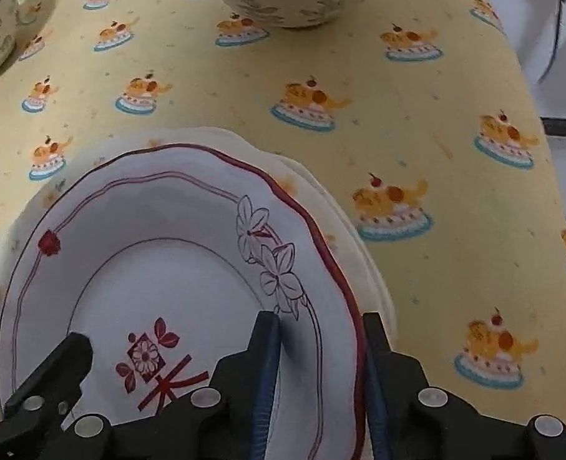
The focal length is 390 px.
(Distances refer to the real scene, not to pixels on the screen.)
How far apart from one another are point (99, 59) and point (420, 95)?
23.7 centimetres

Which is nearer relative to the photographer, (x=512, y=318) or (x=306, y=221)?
(x=306, y=221)

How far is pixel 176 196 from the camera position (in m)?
0.144

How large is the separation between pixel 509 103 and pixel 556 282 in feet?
0.357

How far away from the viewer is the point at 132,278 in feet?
0.496

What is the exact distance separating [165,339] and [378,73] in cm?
18.2

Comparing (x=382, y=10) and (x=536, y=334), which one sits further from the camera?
(x=382, y=10)

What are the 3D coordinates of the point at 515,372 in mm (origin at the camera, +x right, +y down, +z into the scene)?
(108, 68, 147)

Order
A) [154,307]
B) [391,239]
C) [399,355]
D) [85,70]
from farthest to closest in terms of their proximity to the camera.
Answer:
[85,70] → [391,239] → [154,307] → [399,355]

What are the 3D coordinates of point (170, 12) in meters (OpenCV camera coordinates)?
(-0.091, -0.169, 0.259)

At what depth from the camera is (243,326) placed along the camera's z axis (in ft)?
0.446

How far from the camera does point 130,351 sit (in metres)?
0.145

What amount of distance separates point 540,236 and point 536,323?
0.045 meters

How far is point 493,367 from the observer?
0.492 ft

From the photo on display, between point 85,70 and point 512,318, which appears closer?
point 512,318

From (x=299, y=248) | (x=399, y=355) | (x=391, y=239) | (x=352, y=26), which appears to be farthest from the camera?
(x=352, y=26)

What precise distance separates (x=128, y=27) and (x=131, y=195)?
200mm

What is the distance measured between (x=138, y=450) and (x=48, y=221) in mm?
128

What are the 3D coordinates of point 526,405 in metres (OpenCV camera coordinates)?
(0.113, 0.084, 0.141)

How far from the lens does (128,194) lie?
14.8cm

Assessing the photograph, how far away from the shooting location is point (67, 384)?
0.114 metres

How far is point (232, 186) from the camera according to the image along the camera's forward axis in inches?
5.24

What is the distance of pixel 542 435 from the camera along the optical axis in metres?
0.056
